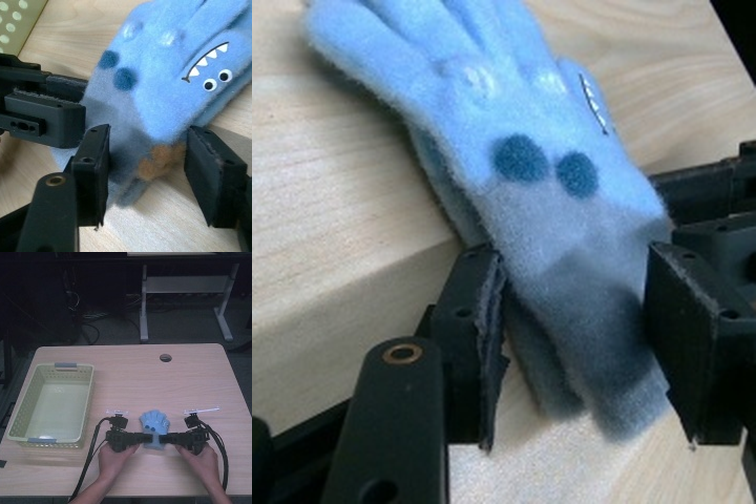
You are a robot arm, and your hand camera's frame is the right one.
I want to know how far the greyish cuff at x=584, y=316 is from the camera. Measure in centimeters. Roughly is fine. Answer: ~9 centimeters.
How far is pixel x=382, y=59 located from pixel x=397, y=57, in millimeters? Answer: ~3 millimeters.
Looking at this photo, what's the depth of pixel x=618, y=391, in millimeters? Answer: ~92 millimeters.
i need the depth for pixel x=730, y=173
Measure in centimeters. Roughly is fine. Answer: ~15 centimeters.
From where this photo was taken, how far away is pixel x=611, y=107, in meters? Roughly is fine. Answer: ~0.19 meters.
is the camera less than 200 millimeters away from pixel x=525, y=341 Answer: Yes.
